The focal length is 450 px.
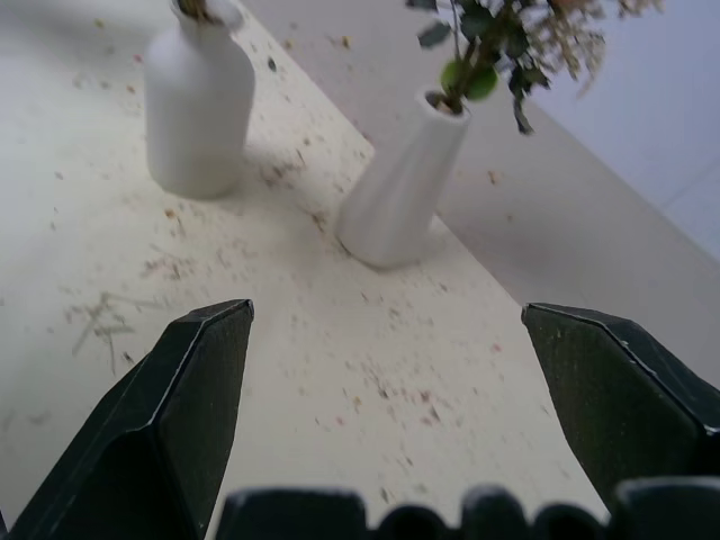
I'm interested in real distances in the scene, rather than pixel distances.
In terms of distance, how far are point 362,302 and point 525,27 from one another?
230mm

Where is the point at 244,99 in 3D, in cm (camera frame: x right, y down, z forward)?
(-8.1, -12.6, 32.6)

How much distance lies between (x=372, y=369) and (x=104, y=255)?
21.4 centimetres

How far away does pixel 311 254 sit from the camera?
1.284 ft

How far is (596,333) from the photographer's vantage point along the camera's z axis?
0.078m

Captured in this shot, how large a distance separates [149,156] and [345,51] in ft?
1.281

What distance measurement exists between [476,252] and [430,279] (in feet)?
0.263

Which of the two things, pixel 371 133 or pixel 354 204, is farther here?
pixel 371 133

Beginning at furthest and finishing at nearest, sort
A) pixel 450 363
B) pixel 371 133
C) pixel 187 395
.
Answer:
pixel 371 133
pixel 450 363
pixel 187 395

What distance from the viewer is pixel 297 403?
303 mm

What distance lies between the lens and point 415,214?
37.1 centimetres

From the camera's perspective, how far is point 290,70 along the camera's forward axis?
55.8 cm

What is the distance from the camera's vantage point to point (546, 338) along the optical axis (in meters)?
0.097

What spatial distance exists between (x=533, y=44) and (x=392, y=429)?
0.272 m

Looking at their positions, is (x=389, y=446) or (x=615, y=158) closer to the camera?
(x=389, y=446)

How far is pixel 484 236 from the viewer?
495mm

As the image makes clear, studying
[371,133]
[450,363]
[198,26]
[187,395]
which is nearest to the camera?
[187,395]

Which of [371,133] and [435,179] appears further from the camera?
[371,133]

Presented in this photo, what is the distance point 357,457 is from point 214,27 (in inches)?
11.70

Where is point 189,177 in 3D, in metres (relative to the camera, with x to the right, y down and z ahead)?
(-0.135, -0.076, 0.362)

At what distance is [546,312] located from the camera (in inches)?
3.80

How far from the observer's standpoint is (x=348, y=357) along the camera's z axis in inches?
13.42

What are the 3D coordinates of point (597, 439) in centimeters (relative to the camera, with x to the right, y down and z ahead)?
(4.2, 2.9, 7.6)
